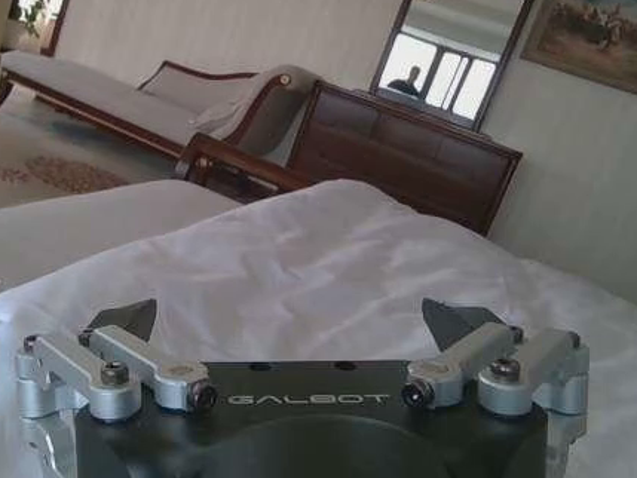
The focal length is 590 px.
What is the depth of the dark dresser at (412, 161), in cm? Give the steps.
Physical span ~ 112.2 cm
Endpoints: (303, 123), (503, 193)
Span in the image = sqrt((503 - 303)**2 + (193 - 123)**2) = 212 px
Depth = focal length * physical span / span in the image = 590 * 112.2 / 212 = 312.3 cm
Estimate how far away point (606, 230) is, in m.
3.28
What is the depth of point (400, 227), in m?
1.32
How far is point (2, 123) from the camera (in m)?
3.40
